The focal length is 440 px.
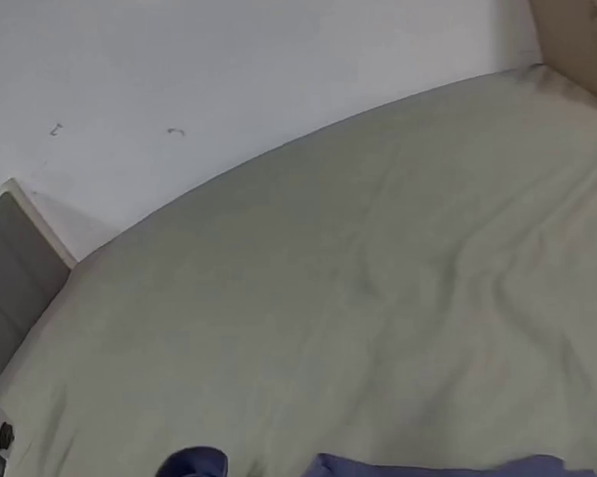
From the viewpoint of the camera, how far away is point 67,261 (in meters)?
1.42

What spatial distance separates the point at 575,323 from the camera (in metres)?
0.26

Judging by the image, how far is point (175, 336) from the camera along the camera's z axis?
0.53m

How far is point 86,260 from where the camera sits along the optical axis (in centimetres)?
135.5

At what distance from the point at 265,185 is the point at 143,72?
21.98 inches

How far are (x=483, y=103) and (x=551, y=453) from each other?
0.71 m

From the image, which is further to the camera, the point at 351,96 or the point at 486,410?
the point at 351,96

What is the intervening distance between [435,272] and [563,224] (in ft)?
0.42

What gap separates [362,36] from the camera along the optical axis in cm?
100.7

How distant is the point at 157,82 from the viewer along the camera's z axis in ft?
3.74

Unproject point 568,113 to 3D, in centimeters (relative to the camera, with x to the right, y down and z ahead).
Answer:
(38.7, -21.8, 58.2)

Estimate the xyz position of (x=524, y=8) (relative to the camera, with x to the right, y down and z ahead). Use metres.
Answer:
(0.467, -0.585, 0.887)

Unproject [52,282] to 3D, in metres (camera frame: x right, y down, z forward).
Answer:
(-0.797, 0.083, 1.315)

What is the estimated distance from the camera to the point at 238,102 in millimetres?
1134

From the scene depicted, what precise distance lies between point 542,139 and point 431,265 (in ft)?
0.98

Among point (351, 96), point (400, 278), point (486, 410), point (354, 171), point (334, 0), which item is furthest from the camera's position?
point (351, 96)

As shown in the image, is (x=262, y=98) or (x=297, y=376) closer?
(x=297, y=376)

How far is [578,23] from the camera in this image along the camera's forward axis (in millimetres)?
610

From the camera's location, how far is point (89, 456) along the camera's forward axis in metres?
0.42

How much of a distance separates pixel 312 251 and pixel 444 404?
0.30 metres

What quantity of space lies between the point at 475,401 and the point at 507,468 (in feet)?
0.20

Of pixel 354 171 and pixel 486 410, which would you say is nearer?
pixel 486 410

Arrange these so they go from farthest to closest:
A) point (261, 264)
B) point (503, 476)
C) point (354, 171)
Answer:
point (354, 171) > point (261, 264) > point (503, 476)
